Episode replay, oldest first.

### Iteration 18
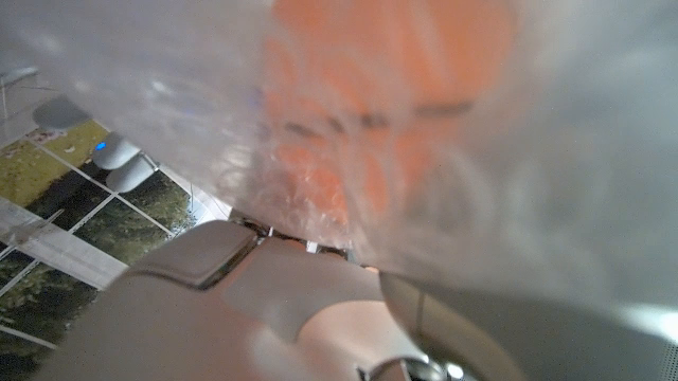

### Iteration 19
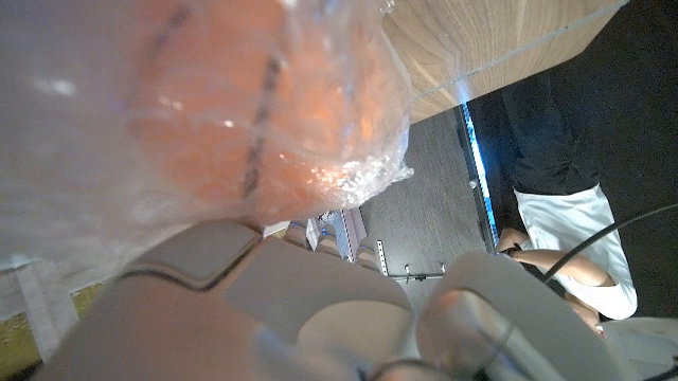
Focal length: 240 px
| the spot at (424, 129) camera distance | 171 cm. |
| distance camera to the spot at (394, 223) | 191 cm. |
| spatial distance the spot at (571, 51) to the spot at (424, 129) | 133 cm. |
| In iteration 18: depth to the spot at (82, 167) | 38 cm. |
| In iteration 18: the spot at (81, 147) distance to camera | 38 cm. |
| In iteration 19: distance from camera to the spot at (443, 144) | 166 cm. |
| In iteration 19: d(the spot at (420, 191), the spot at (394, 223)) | 32 cm. |
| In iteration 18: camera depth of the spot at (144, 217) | 42 cm. |
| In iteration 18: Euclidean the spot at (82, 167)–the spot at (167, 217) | 13 cm. |
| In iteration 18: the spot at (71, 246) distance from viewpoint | 35 cm. |
